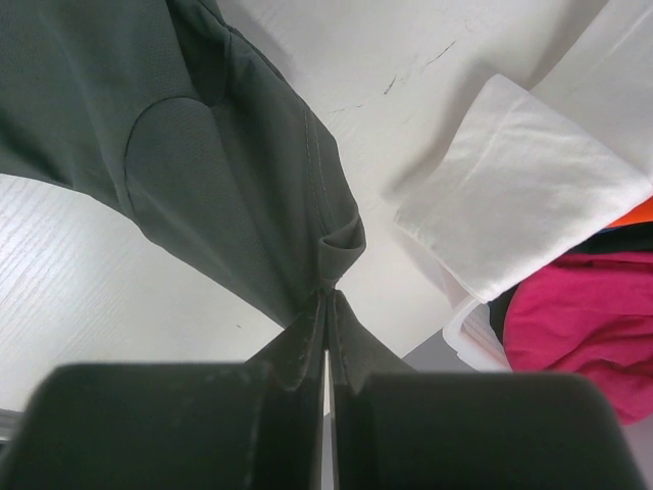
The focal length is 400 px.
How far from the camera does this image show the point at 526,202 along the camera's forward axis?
0.841ft

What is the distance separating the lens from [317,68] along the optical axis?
0.810 feet

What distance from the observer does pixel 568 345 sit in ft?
1.22

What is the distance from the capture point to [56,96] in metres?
0.22

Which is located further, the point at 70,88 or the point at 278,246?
the point at 70,88

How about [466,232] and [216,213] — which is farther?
[466,232]

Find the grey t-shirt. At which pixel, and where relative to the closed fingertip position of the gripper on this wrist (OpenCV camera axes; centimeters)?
(205, 153), offset (-5.6, -6.3, 3.7)

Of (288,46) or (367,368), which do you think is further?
(288,46)

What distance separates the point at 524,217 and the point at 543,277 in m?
0.09

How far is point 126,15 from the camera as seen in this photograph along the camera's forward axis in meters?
0.19

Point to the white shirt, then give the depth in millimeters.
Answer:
(520, 195), 259 millimeters

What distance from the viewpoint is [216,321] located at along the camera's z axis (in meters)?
0.36

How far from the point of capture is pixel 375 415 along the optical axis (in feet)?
0.10

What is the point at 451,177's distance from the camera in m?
0.29

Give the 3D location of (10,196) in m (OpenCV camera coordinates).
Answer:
(-0.191, -0.033, 0.237)

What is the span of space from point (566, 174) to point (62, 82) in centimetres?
29.6

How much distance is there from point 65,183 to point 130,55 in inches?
3.97

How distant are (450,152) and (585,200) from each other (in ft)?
0.31

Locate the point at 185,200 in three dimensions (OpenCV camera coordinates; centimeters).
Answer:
(-6.6, -2.3, 18.4)
